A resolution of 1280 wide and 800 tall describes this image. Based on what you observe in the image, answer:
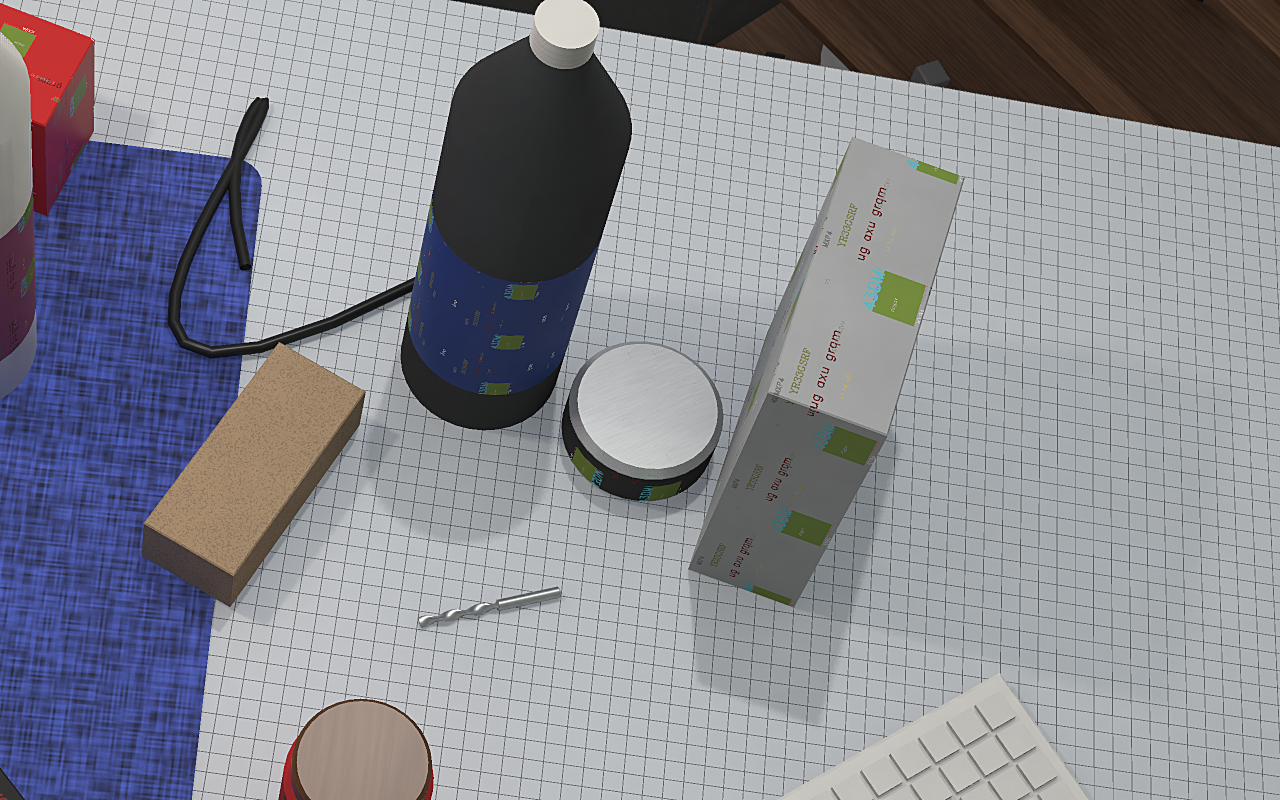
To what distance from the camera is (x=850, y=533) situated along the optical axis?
1480mm

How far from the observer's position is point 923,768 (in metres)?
1.400

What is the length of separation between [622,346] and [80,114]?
1.056 ft

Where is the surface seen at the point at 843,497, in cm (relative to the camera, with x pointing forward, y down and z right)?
(134.1, 4.8, 10.1)

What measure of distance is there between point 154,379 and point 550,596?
24.3cm

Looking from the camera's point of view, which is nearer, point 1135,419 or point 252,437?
point 252,437

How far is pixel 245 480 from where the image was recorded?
1.384m

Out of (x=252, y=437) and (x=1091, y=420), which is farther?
(x=1091, y=420)

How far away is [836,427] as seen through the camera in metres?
1.289

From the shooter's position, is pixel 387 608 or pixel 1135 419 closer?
pixel 387 608

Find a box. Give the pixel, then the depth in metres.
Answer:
[828, 372], 1.293 metres

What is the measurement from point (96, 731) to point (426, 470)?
0.748ft

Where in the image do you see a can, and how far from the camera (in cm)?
(642, 421), 145.0 cm

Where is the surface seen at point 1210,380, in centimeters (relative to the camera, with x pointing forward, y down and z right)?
(157.3, -1.1, 33.3)

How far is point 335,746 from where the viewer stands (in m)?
1.223

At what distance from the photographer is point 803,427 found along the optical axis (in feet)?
4.259

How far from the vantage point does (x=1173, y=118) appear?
2193 millimetres

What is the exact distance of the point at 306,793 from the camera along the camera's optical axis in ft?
3.968

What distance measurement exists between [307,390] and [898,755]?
0.363 m
